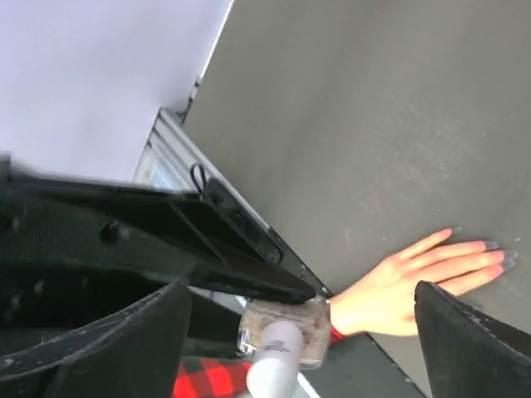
Question: how much distance between gripper fingers and the white cap
Answer: about 1.3 in

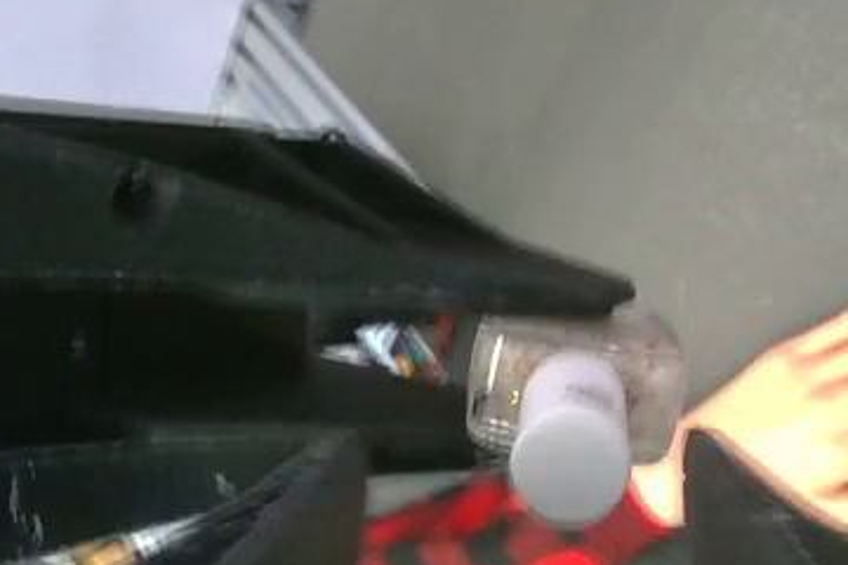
Question: how much distance between gripper fingers and the small bottle
Answer: about 1.1 in

